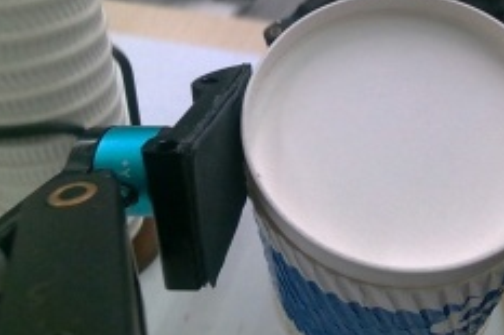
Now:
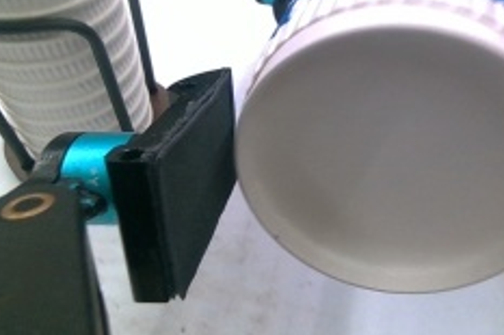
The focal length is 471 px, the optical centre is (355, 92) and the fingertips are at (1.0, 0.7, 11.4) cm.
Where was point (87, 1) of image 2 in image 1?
[87, 103]
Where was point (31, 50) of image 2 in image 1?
[27, 154]
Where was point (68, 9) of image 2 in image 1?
[67, 113]
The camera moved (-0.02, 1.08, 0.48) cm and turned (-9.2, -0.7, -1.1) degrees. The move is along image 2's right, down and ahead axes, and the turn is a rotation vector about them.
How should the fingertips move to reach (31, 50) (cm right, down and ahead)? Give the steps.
Match in image 1: (27, 154)
Lens distortion: small
Corrected for the turn = (27, 154) rotated by (9.2, 0.7, 1.1) degrees = (37, 72)
Disparity in y = 72 − 50 = 22 px
Pixels from centre = 72 − 92 = -20 px
Depth = (focal length × move down − pixels from centre × move ahead) ÷ disparity = (471 × 1.08 − (-20) × 0.48) ÷ 22 = (508.68 − (-9.6)) ÷ 22 = 518.28 ÷ 22 = 23.6 cm
Right of the camera ≈ -16.4 cm
Down from the camera ≈ -2.1 cm
Offset = (right, down, depth) − fingertips = (-16.4, -2.1, 23.6) − (1.0, 0.7, 11.4) = (-17.4, -2.8, 12.2) cm
Between the fingers? no
